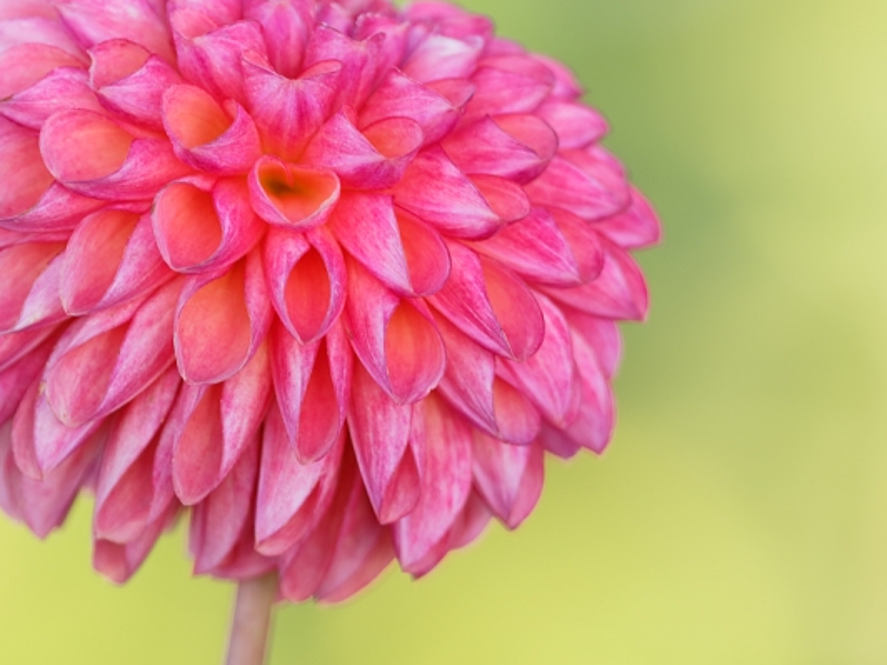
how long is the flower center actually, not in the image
about 1.1 cm
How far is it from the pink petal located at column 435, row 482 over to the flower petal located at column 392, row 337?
about 2.0 cm
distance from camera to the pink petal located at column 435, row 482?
about 20.3 cm
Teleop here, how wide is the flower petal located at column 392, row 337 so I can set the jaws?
about 1.0 cm
